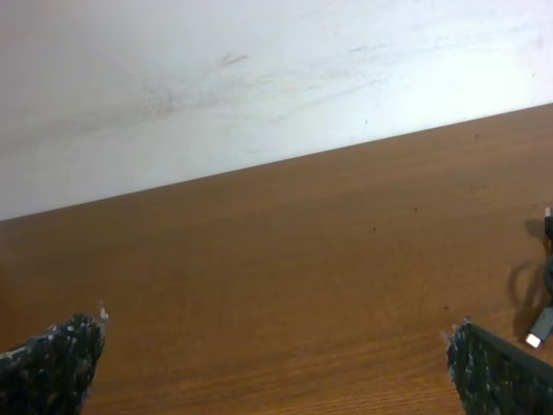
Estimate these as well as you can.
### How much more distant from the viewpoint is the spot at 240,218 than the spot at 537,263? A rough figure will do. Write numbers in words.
Eighteen centimetres

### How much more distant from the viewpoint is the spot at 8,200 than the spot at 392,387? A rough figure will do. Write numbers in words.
Forty-one centimetres

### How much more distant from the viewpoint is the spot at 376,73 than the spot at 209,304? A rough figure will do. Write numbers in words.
Twenty centimetres

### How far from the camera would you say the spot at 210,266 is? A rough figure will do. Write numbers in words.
Forty-two centimetres

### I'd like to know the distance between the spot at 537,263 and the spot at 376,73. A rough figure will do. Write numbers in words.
Thirty-six centimetres

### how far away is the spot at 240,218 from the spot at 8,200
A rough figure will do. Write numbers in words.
Forty-six centimetres

